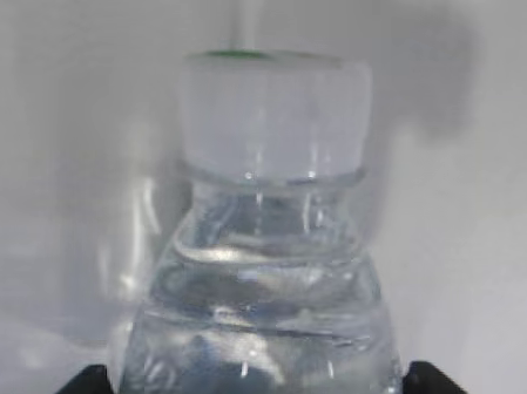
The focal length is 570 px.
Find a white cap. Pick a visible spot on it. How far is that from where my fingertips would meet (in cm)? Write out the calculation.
Where the fingertips would meet: at (255, 380), depth ≈ 12.1 cm
White cap: at (278, 116), depth ≈ 12.3 cm
Ahead = object depth - fingertip depth = 12.3 - 12.1 = 0.2 cm
Right of the fingertips ≈ 0.5 cm
Down from the fingertips ≈ -5.6 cm
Straight-line distance = √(ahead² + right² + down²) = √(0.2² + 0.5² + (-5.6)²) = 5.6 cm
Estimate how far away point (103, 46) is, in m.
0.114
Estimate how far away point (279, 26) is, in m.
0.117
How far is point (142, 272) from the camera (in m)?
0.134
